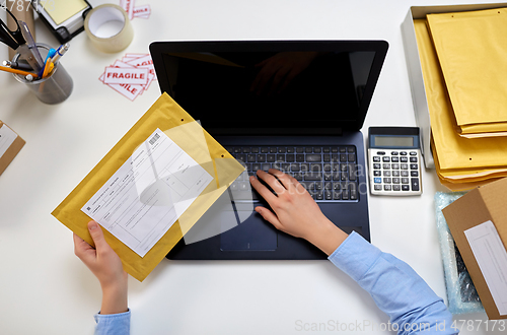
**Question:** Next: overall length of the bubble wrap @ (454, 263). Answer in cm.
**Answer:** 21.2 centimetres

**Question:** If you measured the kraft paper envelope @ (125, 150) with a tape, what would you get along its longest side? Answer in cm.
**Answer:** 26.9 centimetres

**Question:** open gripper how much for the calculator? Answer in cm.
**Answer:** 9.7 centimetres

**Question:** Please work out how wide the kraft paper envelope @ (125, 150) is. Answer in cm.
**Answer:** 18.5 centimetres

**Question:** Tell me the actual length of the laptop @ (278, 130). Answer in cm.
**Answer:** 39.2 centimetres

